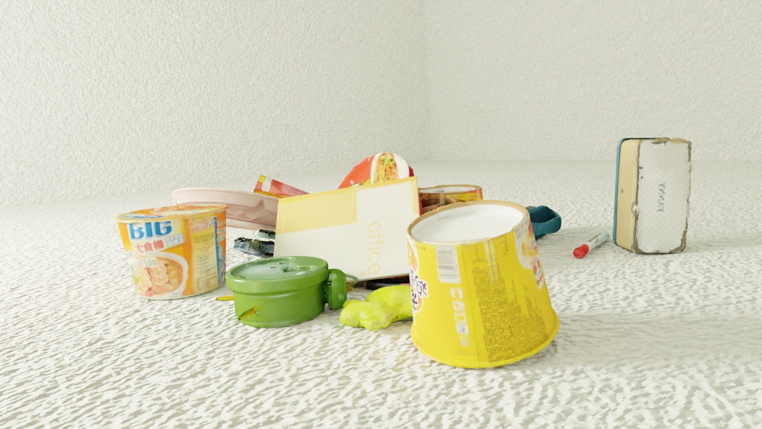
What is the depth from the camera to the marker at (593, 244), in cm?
85.3
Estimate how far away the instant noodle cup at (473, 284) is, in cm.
49.8
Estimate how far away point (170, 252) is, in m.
0.710
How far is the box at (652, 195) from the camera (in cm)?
80.5
